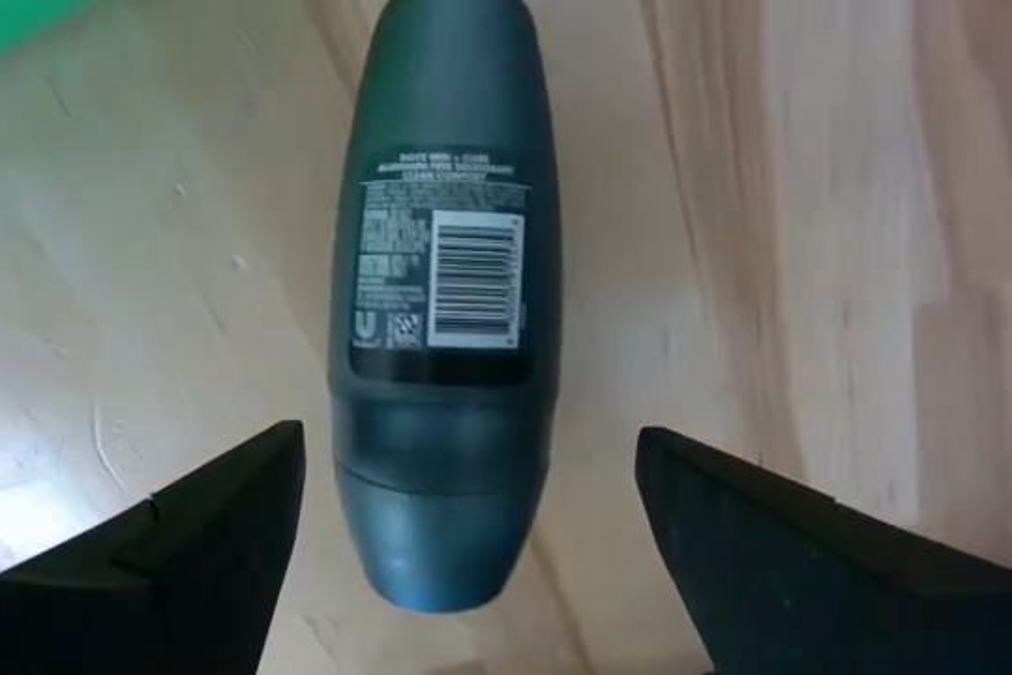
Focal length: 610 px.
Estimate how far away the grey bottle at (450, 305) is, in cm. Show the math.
True span: about 3.7 cm
Edge pixels: (334, 299), (561, 311)
Span in the image = sqrt((561 - 334)^2 + (311 - 299)^2) = 227 px
Distance = focal length * true span / span in the image = 610 * 3.7 / 227 = 9.9 cm
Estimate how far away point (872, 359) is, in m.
0.142
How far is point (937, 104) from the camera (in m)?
0.116
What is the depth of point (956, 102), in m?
0.116
